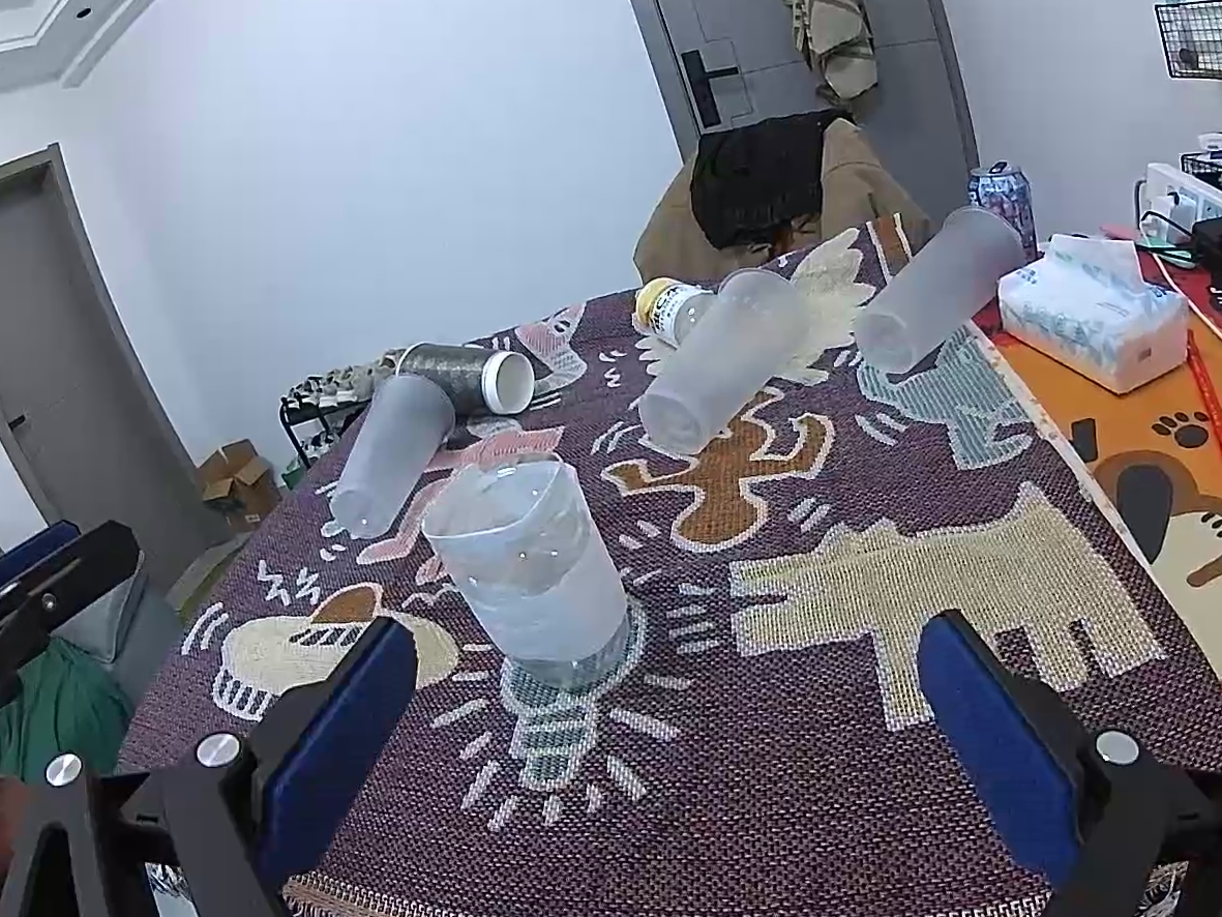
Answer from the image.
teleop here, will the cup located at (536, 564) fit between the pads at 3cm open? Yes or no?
no
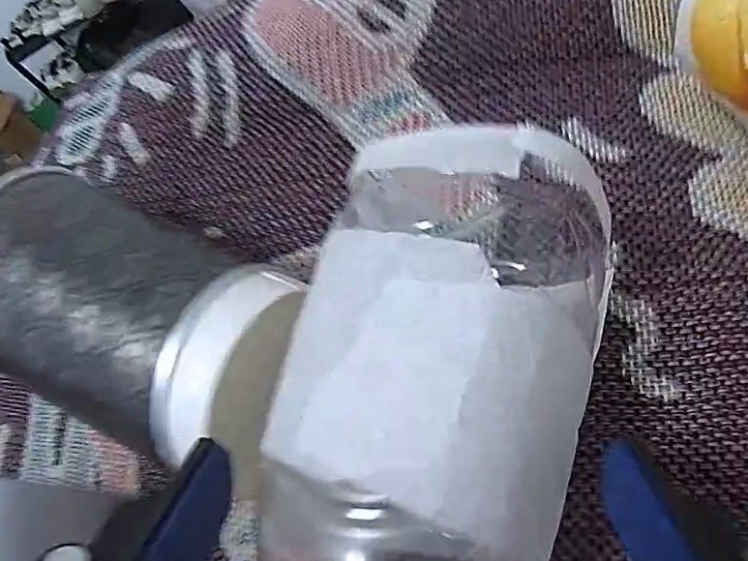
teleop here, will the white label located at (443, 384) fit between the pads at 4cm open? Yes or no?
no
